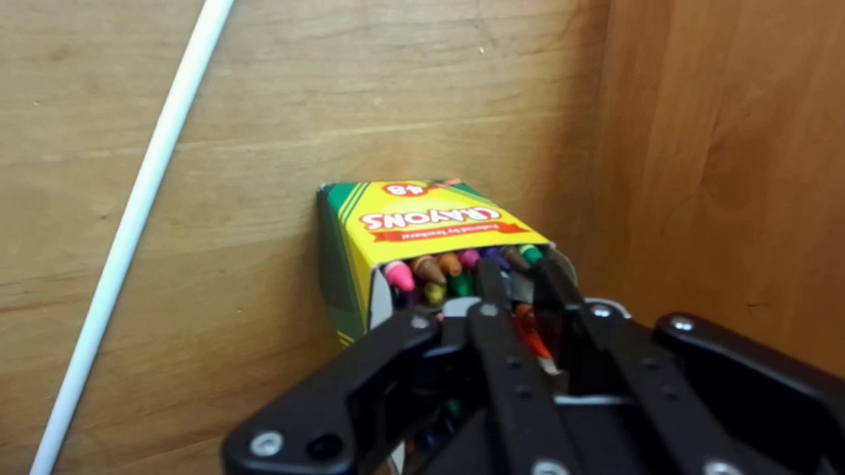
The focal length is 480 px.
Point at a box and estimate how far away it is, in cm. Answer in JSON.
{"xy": [388, 220], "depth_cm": 19.4}
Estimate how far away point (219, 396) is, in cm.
25.5
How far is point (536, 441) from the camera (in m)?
0.074
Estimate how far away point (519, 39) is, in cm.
24.1
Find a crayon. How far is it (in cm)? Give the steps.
Position in the image: (397, 271)
Endpoints: (393, 260), (403, 290)
Size in the image = sqrt((403 - 393)**2 + (290 - 260)**2) = 32 px
Physical size ~ 1.1 cm
Distance from the camera = focal length * physical size / size in the image = 480 * 1.1 / 32 = 16.5 cm
